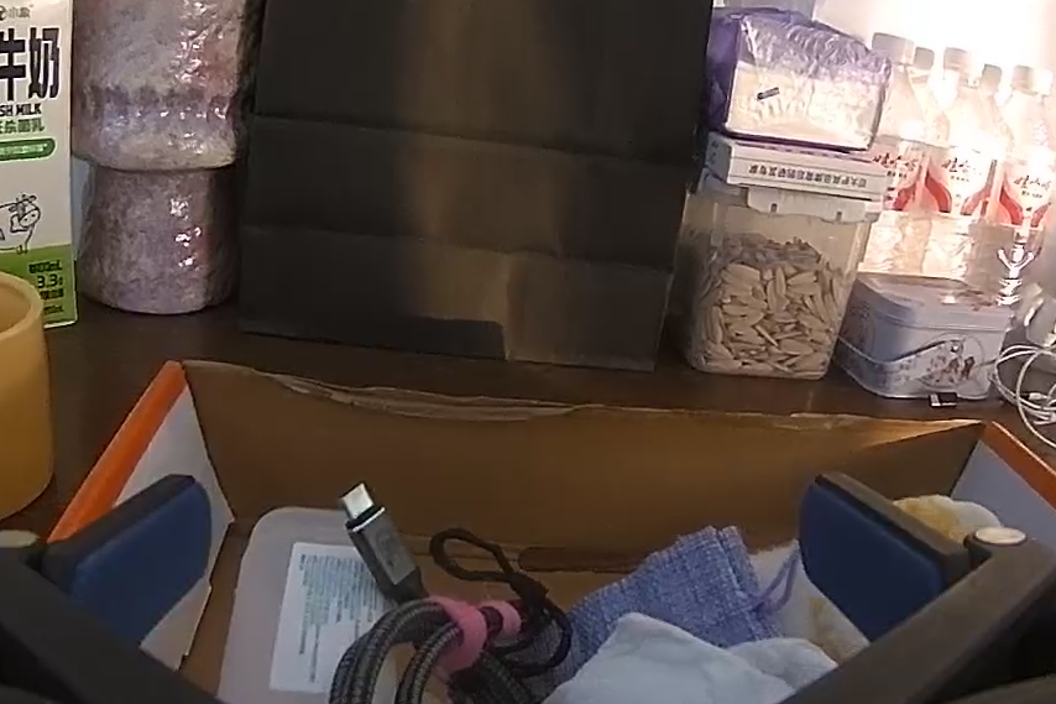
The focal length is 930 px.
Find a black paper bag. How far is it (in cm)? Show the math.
Pixel: (489, 1)
Edge pixels: (262, 36), (701, 91)
Size in the image = √((701 - 262)² + (91 - 36)²) = 442 px
Actual size ≈ 25.5 cm
Depth = focal length · actual size / size in the image = 930 · 25.5 / 442 = 53.7 cm
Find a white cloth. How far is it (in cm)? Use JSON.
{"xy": [653, 677], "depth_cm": 20.9}
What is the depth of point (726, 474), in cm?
34.4
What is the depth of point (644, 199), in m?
0.54
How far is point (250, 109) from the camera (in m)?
0.54
